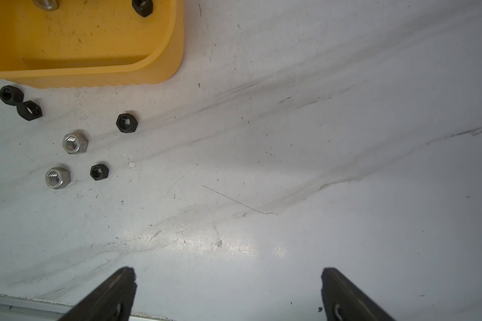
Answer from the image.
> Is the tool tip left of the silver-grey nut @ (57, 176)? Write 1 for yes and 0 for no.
0
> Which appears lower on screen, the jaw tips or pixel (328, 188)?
In the picture, the jaw tips appear lower than pixel (328, 188).
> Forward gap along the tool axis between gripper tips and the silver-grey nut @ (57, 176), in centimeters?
Around 16.1 cm to go.
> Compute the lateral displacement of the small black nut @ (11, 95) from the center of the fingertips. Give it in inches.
Close to 11.5 in left.
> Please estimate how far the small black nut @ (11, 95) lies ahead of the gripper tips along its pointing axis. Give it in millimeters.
About 206 mm, forward only.
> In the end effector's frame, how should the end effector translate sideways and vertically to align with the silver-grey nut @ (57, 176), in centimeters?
Move the gripper 22.9 cm left and 3.5 cm down.
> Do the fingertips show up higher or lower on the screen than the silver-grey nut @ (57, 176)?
In the image, the fingertips appear lower than the silver-grey nut @ (57, 176).
